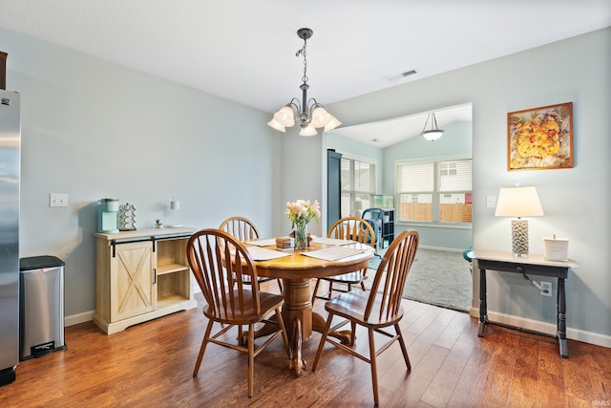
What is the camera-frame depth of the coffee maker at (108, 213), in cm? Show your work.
Opposite edges: (108, 198), (107, 232)
Actual size across the view ≈ 32.5 cm
Size in pixels = √((108 − 107)² + (232 − 198)²) = 34 px
Focal length ≈ 290 px
Distance = focal length × actual size ÷ size in pixels = 290 × 32.5 ÷ 34 = 277.2 cm
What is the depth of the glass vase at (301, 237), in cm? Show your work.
Opposite edges: (300, 222), (301, 250)
Actual size across the view ≈ 22.3 cm
Size in pixels = √((301 − 300)² + (250 − 222)²) = 28 px
Distance = focal length × actual size ÷ size in pixels = 290 × 22.3 ÷ 28 = 231.0 cm
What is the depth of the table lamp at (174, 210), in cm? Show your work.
Opposite edges: (174, 197), (174, 227)
Actual size across the view ≈ 33.9 cm
Size in pixels = 227 − 197 = 30 px
Distance = focal length × actual size ÷ size in pixels = 290 × 33.9 ÷ 30 = 327.7 cm
